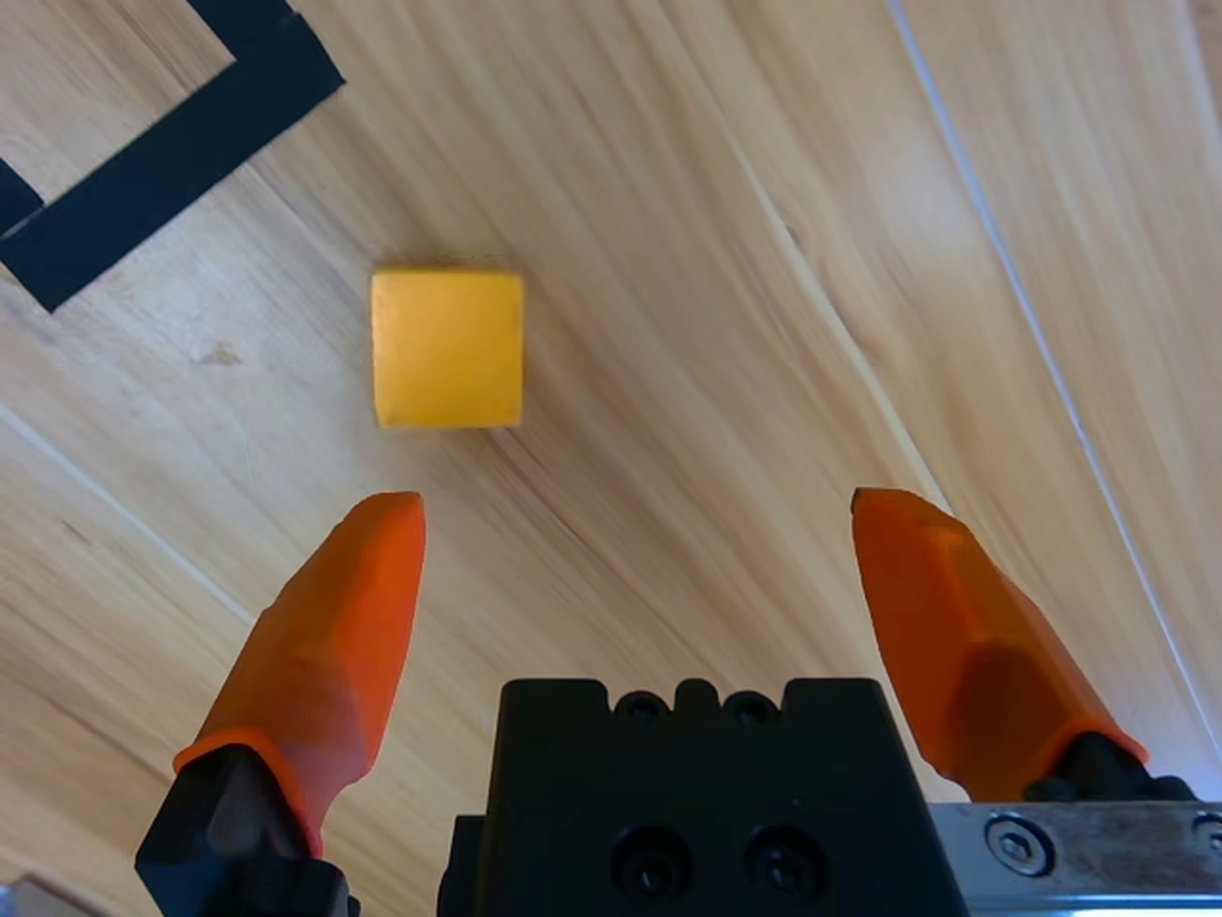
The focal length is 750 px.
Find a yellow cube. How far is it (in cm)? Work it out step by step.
Position in the image: (447, 325)
Opposite edges: (446, 272), (446, 426)
Size in pixels = 426 - 272 = 154 px
Actual size ~ 4.0 cm
Depth = focal length * actual size / size in pixels = 750 * 4.0 / 154 = 19.5 cm
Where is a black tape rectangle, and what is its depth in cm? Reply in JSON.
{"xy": [270, 86], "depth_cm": 19.9}
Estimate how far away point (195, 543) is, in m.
0.229
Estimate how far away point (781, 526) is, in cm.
28.5
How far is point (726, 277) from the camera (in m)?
0.249
